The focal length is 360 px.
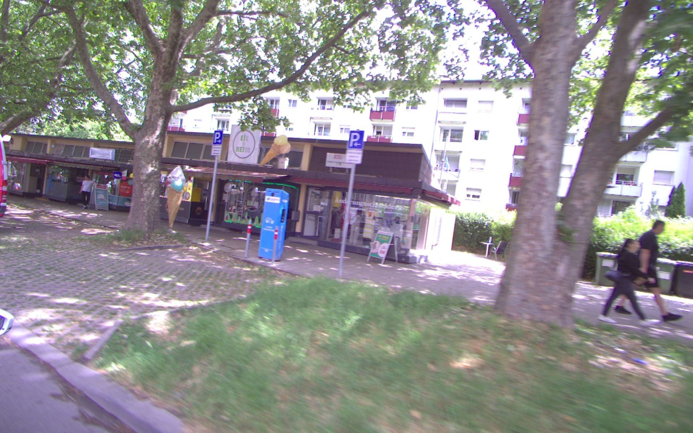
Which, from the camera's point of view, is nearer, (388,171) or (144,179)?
(144,179)

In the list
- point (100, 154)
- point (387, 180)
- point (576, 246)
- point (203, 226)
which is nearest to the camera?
point (576, 246)

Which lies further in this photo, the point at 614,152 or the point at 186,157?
the point at 186,157

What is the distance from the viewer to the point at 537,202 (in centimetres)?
443

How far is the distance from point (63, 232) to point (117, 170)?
1075 cm

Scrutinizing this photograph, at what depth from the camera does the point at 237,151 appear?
14.5 meters

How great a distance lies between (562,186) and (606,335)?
2.13 meters

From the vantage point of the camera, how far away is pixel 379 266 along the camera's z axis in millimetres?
10502

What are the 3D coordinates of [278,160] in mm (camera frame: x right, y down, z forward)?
(-2736, -2507, 14081)

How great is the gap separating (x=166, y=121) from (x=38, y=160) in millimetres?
18608

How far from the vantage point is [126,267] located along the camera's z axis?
6980mm

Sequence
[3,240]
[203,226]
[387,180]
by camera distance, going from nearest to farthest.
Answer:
[3,240] → [387,180] → [203,226]

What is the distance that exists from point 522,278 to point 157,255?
7.98m

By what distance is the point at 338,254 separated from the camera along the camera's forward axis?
1184 centimetres

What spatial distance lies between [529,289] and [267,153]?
38.1ft

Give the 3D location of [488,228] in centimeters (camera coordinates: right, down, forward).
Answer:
(805, 16, 2041)

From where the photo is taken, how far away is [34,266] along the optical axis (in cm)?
625

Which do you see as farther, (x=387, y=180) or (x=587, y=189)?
(x=387, y=180)

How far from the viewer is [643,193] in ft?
96.9

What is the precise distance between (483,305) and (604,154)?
3.38 metres

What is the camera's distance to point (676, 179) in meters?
28.8

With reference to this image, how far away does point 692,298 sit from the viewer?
433 inches

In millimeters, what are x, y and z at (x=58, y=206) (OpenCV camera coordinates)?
(-15634, -997, 19216)
